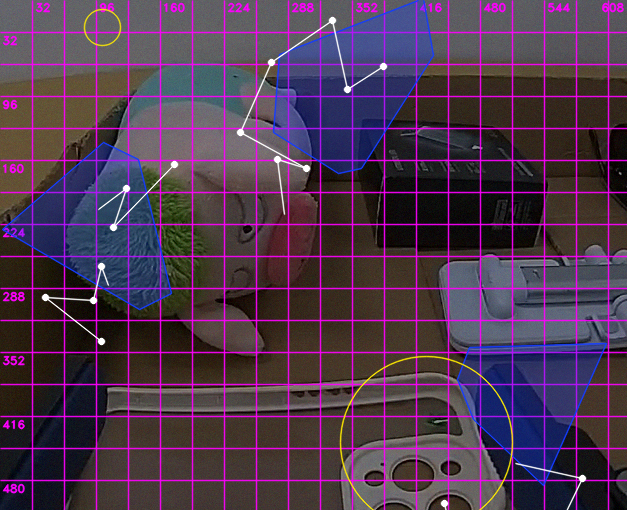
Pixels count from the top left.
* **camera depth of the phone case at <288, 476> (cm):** 18.5
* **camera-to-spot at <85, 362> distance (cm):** 10.1
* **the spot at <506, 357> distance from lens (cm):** 23.7
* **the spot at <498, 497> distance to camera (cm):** 16.6
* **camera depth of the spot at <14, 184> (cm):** 41.8
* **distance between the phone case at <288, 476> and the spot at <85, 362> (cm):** 10.7
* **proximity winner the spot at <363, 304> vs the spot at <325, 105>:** spot at <363, 304>
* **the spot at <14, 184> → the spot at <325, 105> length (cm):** 26.7
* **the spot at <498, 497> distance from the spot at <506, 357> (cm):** 8.2
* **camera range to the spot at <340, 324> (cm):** 26.0
